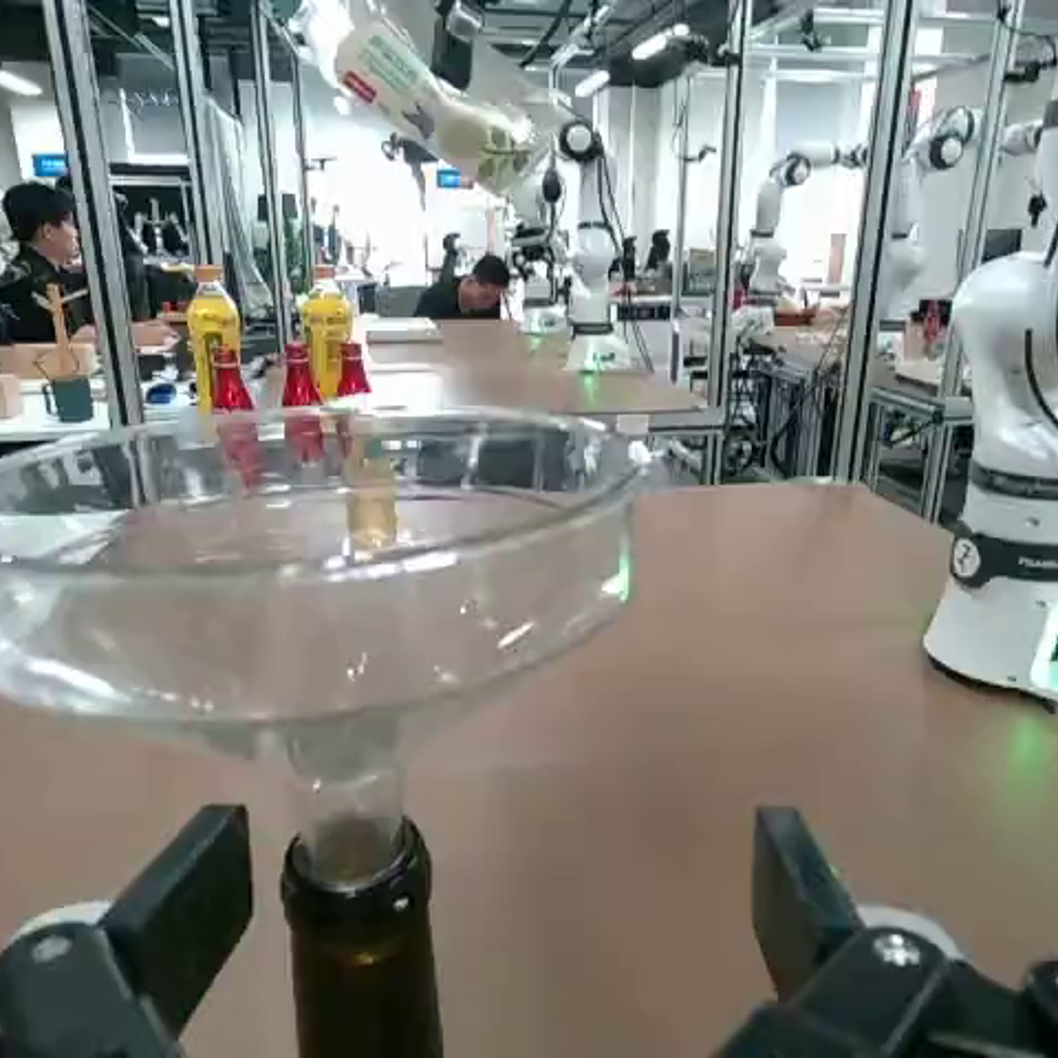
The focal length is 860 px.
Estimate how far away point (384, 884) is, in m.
0.163
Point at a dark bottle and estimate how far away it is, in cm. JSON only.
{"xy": [362, 946], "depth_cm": 16.2}
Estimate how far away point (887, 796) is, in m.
0.653
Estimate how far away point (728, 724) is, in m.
0.753
